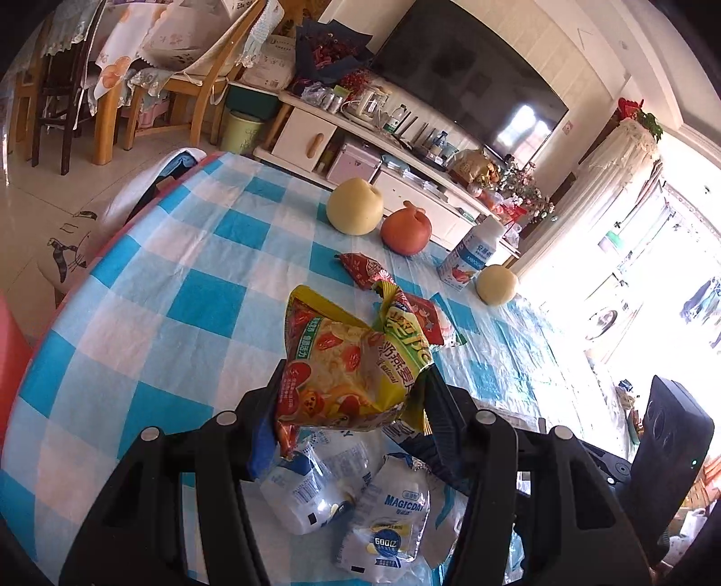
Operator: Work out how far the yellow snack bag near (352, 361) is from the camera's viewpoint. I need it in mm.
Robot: approximately 98 mm
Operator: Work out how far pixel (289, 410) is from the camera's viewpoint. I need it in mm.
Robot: approximately 87 mm
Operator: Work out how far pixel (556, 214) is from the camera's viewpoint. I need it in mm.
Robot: approximately 1518 mm
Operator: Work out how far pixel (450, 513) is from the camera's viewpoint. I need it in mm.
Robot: approximately 153 mm
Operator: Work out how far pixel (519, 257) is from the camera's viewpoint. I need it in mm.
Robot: approximately 1739 mm
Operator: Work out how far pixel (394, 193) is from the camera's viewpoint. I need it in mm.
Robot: approximately 1430 mm
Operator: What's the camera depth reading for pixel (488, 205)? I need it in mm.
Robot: approximately 1524 mm
